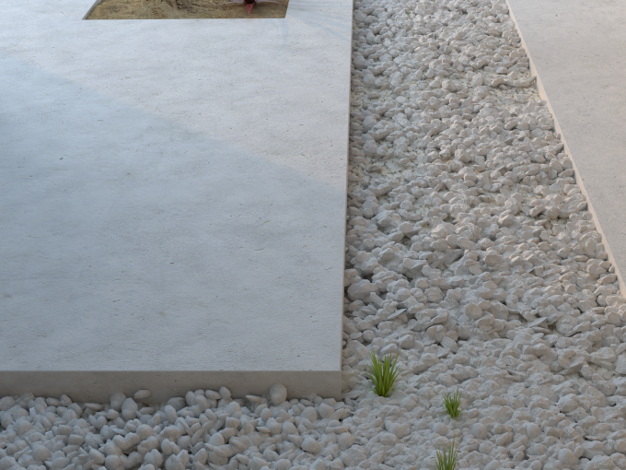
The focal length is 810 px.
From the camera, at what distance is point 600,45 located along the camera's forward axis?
3.95 m

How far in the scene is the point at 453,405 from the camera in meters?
1.96

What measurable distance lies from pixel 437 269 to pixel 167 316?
2.77ft

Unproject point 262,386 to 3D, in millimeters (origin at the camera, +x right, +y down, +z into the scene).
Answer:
(-129, 387, 2060)

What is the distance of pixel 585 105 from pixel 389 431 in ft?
6.60

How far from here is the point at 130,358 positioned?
209cm

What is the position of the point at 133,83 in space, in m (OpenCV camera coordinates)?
(-0.76, -0.63, 3.59)

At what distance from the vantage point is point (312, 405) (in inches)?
80.4

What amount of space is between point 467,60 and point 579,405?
2286mm

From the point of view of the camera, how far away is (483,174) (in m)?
3.03

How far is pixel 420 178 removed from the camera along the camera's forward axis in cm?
299

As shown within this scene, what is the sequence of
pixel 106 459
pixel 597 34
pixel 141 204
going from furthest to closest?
pixel 597 34, pixel 141 204, pixel 106 459

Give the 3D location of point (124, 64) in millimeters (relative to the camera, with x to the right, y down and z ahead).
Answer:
(-832, -748, 3774)

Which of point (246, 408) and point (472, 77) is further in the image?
point (472, 77)

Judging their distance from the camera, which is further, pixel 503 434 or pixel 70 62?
pixel 70 62

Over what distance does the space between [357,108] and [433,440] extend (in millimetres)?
1979

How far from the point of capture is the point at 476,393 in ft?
6.69

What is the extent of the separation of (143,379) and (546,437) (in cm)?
102

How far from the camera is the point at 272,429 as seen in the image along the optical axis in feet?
6.37

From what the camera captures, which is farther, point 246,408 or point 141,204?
point 141,204

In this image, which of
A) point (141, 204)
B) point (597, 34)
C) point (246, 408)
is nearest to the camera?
point (246, 408)

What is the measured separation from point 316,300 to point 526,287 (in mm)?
647

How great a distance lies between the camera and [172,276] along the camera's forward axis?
94.3 inches
